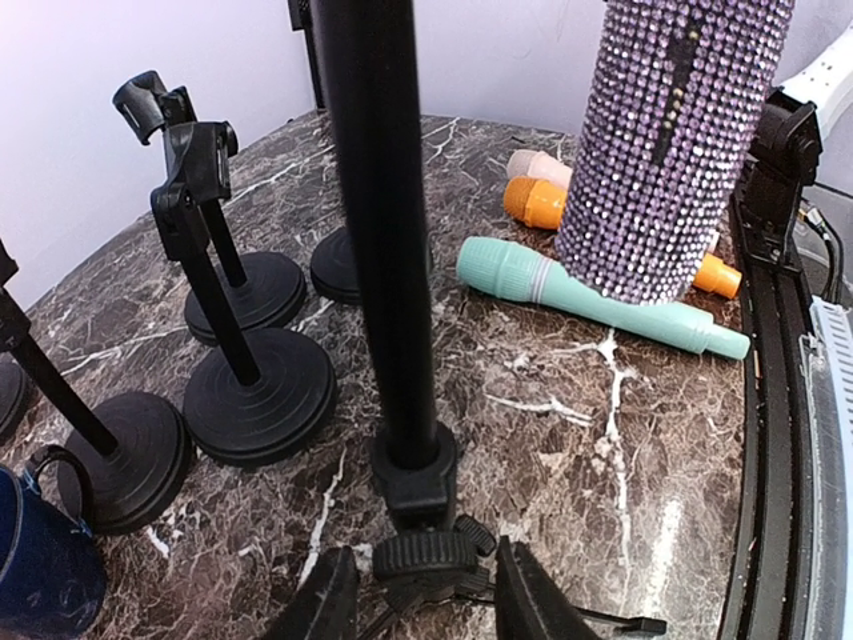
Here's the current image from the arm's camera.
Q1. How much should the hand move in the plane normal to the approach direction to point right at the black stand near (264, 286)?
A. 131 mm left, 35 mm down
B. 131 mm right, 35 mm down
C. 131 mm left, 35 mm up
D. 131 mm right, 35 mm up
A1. A

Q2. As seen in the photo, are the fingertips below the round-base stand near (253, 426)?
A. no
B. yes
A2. B

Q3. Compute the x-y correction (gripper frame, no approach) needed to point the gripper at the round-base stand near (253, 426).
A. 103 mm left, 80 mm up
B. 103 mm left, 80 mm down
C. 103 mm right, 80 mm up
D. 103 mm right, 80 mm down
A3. B

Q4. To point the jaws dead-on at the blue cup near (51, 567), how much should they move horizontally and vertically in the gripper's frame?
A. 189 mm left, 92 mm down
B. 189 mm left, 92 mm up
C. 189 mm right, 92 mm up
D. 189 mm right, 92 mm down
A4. A

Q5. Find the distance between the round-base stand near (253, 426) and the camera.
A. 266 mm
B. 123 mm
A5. A

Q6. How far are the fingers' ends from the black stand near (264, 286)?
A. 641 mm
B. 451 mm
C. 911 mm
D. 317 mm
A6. D

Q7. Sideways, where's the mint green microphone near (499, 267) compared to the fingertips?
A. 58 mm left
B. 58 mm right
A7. B

